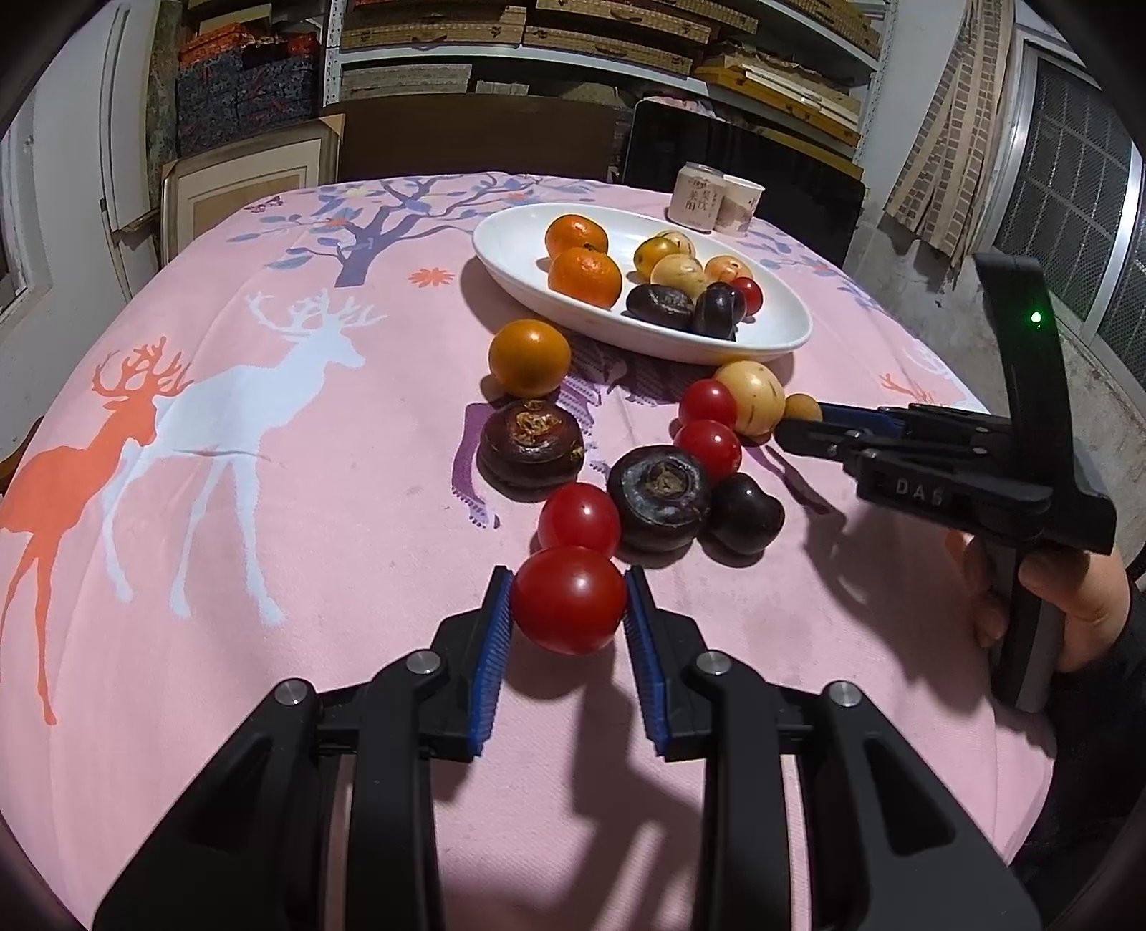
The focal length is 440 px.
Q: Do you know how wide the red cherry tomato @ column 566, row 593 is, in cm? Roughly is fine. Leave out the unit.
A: 3
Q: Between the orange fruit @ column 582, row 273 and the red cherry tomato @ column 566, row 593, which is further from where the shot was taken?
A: orange fruit
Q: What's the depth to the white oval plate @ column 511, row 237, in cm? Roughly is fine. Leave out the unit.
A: 31
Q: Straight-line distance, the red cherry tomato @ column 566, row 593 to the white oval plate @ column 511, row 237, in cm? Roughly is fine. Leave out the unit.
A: 30
